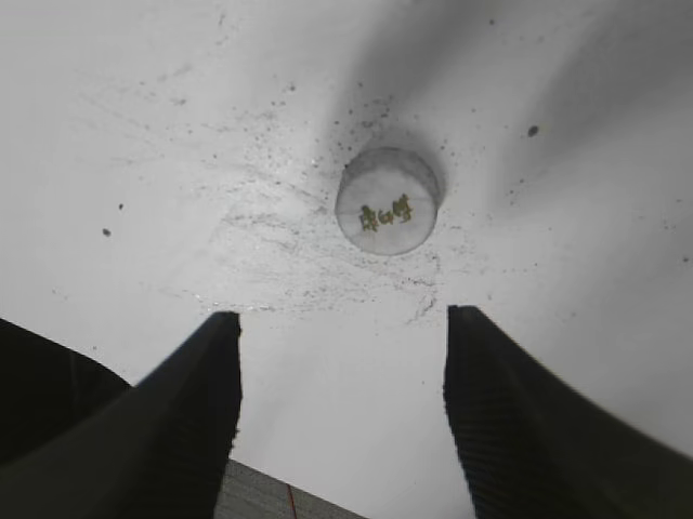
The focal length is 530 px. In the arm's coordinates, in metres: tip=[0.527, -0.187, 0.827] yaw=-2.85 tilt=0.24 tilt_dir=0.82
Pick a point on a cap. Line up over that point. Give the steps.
Cap: at (386, 201)
Spot straight below the gripper: (369, 255)
Gap right in the image ≈ 0.005 m
Gap up in the image ≈ 0.018 m
Image right, in the arm's axes = (cos(yaw), sin(yaw)) = (cos(-2.85), sin(-2.85)) = (-0.958, -0.287)
Image up, in the arm's axes = (-sin(yaw), cos(yaw)) = (0.287, -0.958)
Move = gap right × image right + gap up × image up = 0.005 × (-0.958, -0.287) + 0.018 × (0.287, -0.958) = (0.000, -0.019) m
Target = tip + move = (0.527, -0.187) + (0.000, -0.019) = (0.527, -0.206) m
Distance to move = √(0.000² + (-0.019)²) = 0.019 m
Lined up already (within 0.02 m)? 0.019 < 0.02, so yes
